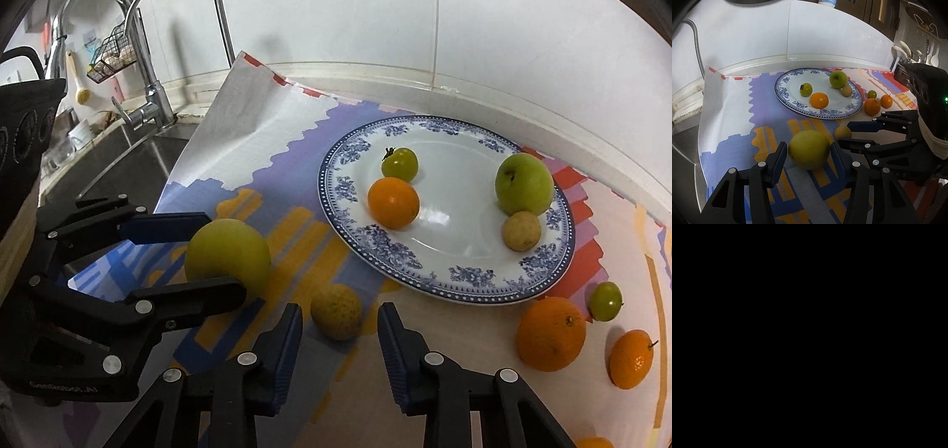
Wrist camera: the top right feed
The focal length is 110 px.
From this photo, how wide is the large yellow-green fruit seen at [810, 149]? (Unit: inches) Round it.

about 2 inches

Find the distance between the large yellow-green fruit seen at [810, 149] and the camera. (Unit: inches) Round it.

about 4 inches

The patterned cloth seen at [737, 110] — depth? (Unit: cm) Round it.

about 18 centimeters

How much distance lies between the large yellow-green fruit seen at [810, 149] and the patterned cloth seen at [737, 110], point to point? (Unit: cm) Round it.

about 17 centimeters

